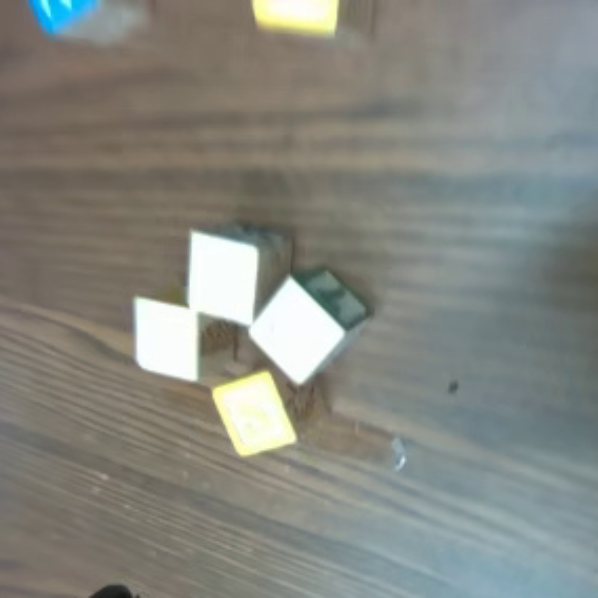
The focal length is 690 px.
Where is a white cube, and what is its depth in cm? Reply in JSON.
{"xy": [314, 316], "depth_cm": 25.1}
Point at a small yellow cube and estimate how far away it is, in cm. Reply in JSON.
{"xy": [249, 401], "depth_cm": 27.3}
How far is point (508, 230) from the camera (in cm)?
24.7
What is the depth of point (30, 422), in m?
0.366
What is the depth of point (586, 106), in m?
0.226
